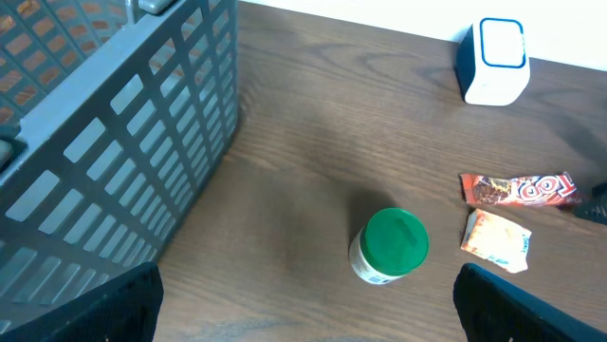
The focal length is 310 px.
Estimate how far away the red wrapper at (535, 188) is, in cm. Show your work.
True size ≈ 15.2 cm
Endpoints: (464, 190), (576, 188)
Size in the image = √((576 − 464)² + (190 − 188)²) = 112 px
Distance = focal length × true size ÷ size in the image = 310 × 15.2 ÷ 112 = 42.1 cm
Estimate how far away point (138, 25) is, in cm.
17.4
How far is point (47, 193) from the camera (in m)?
0.157
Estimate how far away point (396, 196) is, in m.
0.426
